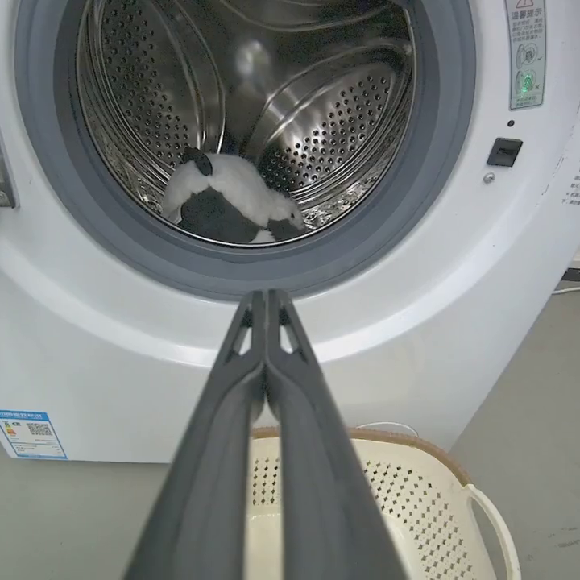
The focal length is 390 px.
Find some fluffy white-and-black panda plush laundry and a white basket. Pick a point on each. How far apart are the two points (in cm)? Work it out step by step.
Fluffy white-and-black panda plush laundry: at (219, 202), depth ≈ 49.1 cm
White basket: at (424, 490), depth ≈ 47.4 cm
Gap across the image ≈ 43.5 cm
Depth gap = 49.1 - 47.4 = 1.7 cm
Straight-line distance = √(gap across the image² + depth gap²) = √(43.5² + 1.7²) = 43.5 cm
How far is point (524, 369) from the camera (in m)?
0.772
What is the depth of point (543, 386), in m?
0.739
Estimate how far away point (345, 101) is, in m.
0.649
